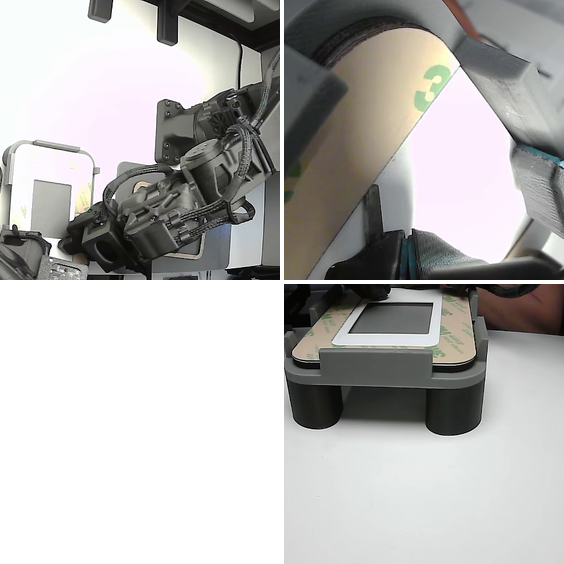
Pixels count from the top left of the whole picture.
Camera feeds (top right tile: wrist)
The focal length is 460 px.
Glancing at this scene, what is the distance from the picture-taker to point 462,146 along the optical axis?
0.419ft

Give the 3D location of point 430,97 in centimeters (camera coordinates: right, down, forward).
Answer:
(0.1, -1.0, 10.7)

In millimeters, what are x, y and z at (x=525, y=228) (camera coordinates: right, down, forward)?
(42, 37, 184)

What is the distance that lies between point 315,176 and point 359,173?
0.041ft

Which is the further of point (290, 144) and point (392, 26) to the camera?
point (392, 26)

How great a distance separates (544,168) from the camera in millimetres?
127

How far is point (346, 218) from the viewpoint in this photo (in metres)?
0.105

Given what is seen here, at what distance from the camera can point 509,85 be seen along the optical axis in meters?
0.107

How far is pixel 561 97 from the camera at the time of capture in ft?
5.266

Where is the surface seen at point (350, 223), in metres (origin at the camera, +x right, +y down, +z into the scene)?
(-0.018, 0.020, 0.108)

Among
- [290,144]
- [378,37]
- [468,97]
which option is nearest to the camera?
[290,144]

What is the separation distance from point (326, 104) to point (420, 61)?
3.6 cm

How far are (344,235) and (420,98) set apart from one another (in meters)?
0.038

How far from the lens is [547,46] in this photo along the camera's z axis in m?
1.743

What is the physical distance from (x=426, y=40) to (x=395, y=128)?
0.069ft

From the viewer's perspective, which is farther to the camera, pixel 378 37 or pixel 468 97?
pixel 468 97

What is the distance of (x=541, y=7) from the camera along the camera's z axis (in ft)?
6.728

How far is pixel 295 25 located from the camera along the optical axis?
8.1 centimetres

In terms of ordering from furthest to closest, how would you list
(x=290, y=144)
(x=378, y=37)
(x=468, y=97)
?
(x=468, y=97), (x=378, y=37), (x=290, y=144)

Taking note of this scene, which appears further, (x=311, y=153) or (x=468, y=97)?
(x=468, y=97)

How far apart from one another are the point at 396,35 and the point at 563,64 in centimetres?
171.0

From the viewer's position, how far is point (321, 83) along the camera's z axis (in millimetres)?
67
